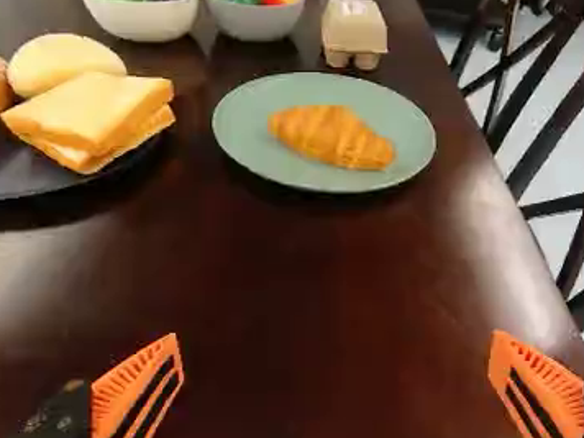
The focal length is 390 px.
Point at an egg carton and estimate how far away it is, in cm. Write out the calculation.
Position in the image: (355, 36)
Edges: (320, 33), (386, 33)
Size in pixels = 386 - 320 = 66 px
Actual size ≈ 9.6 cm
Depth = focal length × actual size / size in pixels = 390 × 9.6 / 66 = 56.7 cm
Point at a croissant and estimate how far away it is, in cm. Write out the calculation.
Position in the image: (330, 136)
Edges: (271, 116), (394, 151)
Size in pixels = √((394 - 271)² + (151 - 116)²) = 128 px
Actual size ≈ 13.8 cm
Depth = focal length × actual size / size in pixels = 390 × 13.8 / 128 = 42.0 cm
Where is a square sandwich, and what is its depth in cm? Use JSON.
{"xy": [92, 118], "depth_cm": 35.1}
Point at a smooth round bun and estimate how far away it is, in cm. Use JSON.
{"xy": [66, 64], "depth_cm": 40.6}
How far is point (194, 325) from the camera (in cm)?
27.5
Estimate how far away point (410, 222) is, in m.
0.37
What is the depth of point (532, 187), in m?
1.72
